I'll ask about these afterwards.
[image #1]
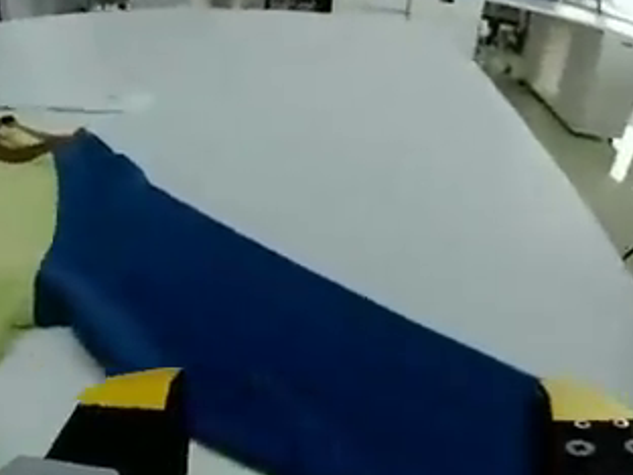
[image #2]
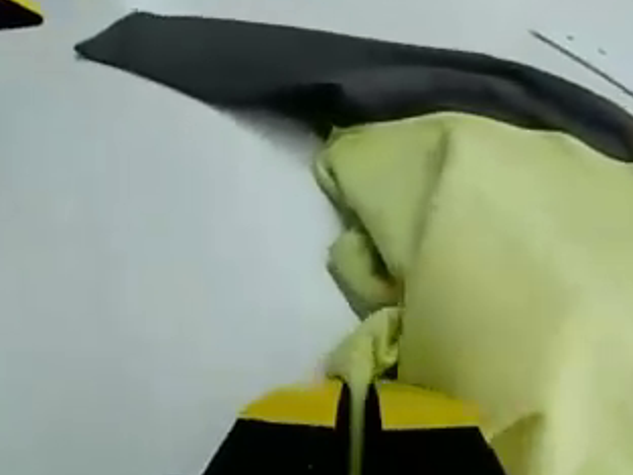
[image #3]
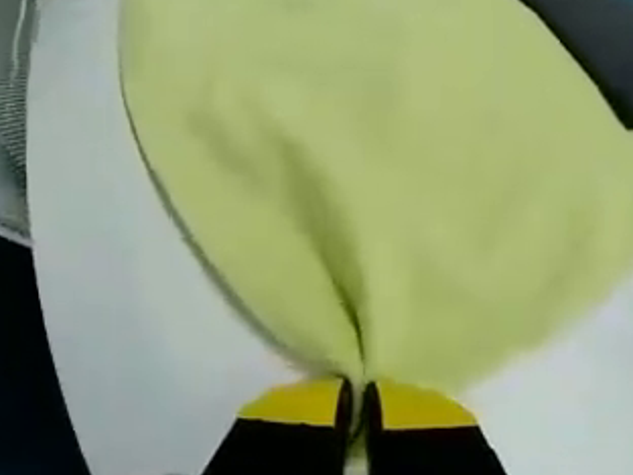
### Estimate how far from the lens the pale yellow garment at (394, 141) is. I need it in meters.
0.154 m

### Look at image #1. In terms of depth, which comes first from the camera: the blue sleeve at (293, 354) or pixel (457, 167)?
the blue sleeve at (293, 354)

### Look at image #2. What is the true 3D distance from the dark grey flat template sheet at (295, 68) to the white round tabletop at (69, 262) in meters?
0.186 m

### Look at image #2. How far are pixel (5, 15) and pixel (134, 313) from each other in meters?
0.200 m

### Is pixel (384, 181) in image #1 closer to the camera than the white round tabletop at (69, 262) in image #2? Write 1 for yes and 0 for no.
0

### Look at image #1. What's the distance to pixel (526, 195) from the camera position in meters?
0.310 m

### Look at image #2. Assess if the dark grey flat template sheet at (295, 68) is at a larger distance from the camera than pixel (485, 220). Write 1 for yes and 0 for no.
1

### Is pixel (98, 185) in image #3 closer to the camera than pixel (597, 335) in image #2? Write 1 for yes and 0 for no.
0

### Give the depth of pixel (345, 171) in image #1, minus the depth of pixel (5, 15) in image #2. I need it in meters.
0.152 m

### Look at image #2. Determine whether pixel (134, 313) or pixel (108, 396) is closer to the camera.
pixel (108, 396)

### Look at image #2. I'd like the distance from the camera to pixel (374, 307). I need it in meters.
0.154 m

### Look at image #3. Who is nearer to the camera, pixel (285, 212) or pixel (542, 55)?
pixel (285, 212)

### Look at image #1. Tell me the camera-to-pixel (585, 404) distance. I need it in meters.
0.082 m

